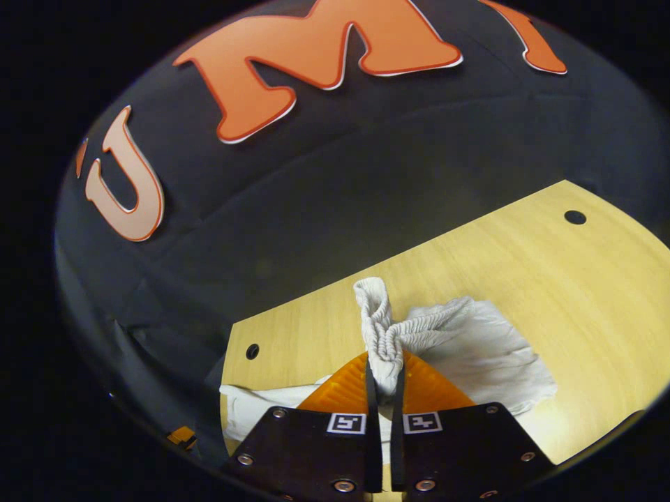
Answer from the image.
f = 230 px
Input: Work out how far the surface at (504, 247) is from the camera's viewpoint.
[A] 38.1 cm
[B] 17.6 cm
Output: A
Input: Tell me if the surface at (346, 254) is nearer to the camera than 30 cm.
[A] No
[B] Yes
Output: A
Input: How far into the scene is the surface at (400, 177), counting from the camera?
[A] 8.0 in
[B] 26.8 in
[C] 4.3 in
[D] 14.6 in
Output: D
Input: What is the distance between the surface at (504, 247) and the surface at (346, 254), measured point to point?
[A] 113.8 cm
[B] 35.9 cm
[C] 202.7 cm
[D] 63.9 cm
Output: B
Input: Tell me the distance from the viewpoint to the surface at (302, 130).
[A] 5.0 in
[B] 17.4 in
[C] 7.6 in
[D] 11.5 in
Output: D
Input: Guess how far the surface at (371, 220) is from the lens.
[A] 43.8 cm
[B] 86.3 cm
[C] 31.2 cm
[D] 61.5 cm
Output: A
